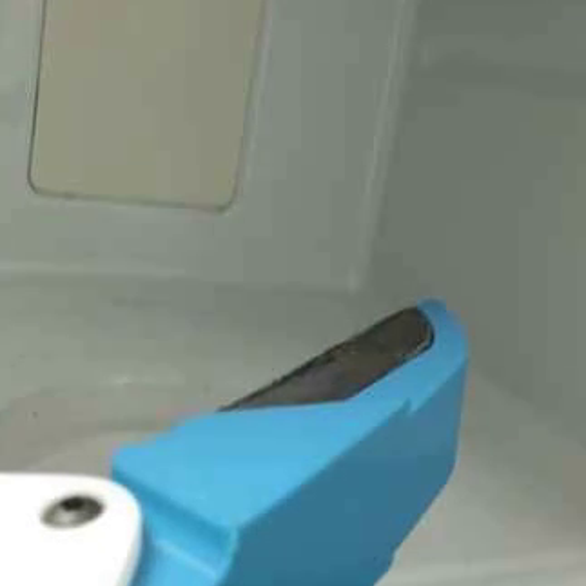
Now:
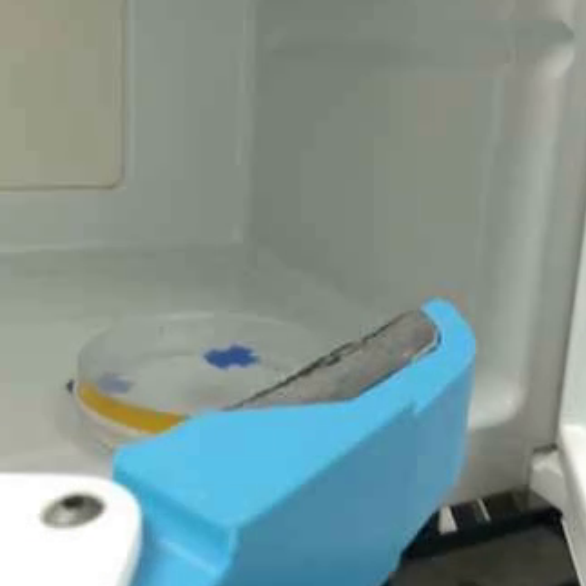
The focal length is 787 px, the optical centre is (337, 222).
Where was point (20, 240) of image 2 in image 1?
[112, 260]
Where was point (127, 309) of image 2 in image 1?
[228, 367]
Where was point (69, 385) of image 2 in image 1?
hidden
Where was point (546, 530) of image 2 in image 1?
out of view
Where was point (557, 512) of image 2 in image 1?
out of view
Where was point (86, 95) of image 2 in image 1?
[206, 101]
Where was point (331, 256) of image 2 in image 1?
[478, 329]
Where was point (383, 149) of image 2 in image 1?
[576, 208]
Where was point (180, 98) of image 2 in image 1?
[311, 115]
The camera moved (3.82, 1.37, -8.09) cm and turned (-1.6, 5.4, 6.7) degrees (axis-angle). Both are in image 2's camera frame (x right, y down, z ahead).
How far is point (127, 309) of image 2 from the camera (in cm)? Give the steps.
In image 1: (228, 367)
Lens distortion: small
Corrected for the turn = (228, 367) rotated by (1.6, -5.4, -6.7) degrees = (169, 363)
Shift in y = 363 - 309 = 54 px
Pixels from centre = 363 - 222 = 141 px
Depth = (focal length * move down - pixels from centre * move ahead) / shift = (787 * 1.37 - 141 * (-8.09)) / 54 = (1078.19 - (-1140.69)) / 54 = 2218.88 / 54 = 41.1 cm
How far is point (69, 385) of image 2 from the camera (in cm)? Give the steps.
In image 1: hidden, so can't triangulate
Depth ≈ 31.9 cm
